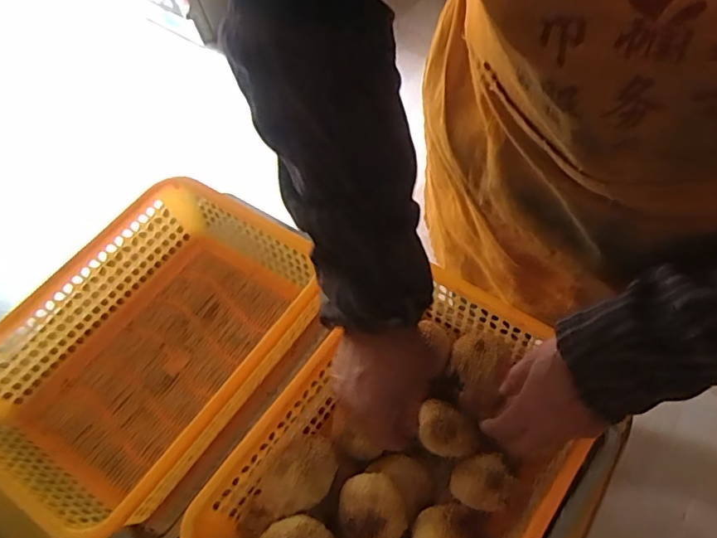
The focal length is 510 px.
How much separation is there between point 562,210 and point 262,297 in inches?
15.40

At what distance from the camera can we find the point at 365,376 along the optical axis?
0.413 meters

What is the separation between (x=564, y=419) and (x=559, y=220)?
0.524 ft

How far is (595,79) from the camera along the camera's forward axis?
0.844 feet

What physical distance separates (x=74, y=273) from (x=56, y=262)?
209.1 centimetres

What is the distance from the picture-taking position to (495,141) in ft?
1.390

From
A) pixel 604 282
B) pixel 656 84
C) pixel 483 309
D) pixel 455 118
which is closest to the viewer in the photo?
pixel 656 84

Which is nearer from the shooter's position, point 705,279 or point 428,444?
point 705,279

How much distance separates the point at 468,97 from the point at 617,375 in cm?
26.4

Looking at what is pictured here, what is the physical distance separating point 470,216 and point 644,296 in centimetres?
22.4

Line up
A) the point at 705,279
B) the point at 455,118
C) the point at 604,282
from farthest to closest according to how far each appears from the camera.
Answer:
1. the point at 455,118
2. the point at 604,282
3. the point at 705,279

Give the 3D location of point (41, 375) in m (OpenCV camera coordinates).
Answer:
(-0.367, 0.128, 0.631)

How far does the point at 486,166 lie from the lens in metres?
0.450

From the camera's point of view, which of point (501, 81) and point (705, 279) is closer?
point (705, 279)

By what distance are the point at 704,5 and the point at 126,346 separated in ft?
2.138

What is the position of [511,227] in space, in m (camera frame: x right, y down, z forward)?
(0.144, -0.037, 0.467)

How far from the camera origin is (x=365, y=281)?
38.1cm

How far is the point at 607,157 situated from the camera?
0.984 feet

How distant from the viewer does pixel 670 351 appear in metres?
0.308

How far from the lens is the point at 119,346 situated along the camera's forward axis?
0.655 metres

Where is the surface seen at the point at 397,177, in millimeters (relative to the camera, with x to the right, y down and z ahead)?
(30, -65, 381)

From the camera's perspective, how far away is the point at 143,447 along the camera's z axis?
575mm

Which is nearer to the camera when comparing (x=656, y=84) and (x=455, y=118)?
(x=656, y=84)
